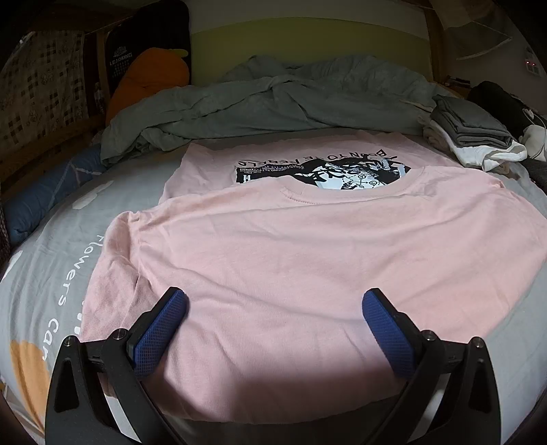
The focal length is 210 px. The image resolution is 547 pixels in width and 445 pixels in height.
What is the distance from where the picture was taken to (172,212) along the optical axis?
0.162m

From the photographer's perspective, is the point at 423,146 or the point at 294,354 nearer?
the point at 294,354

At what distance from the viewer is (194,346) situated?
7.9 cm

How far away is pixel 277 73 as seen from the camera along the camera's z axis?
27.44 inches

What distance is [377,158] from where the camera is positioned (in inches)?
10.99

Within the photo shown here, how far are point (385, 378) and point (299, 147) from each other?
0.355m

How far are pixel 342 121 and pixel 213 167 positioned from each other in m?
0.379

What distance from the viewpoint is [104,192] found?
1.004 ft

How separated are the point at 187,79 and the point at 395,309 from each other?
1130 mm

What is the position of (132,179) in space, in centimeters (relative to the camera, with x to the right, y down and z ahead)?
(-27.0, -9.4, 33.3)

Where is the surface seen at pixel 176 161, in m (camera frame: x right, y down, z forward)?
(-0.193, -0.135, 0.379)

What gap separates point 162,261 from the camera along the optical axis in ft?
0.403

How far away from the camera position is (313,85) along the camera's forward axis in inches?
20.17

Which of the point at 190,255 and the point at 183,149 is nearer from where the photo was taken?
the point at 190,255

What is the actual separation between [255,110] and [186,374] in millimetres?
602

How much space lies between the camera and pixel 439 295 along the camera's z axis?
8.9 centimetres

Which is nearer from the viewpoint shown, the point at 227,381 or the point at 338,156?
the point at 227,381

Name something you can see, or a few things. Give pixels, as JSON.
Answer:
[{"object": "bed", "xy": [51, 274]}]
